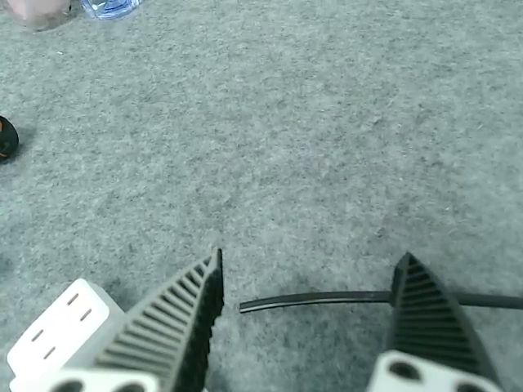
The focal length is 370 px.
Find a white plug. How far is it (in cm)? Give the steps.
Pixel: (84, 318)
Opposite edges: (36, 319), (80, 364)
Size in pixels = sqrt((80 - 36)^2 + (364 - 319)^2) = 63 px
Actual size ≈ 3.2 cm
Distance = focal length * actual size / size in pixels = 370 * 3.2 / 63 = 18.8 cm
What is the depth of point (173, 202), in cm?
23.2
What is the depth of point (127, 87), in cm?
30.7
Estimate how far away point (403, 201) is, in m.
0.21
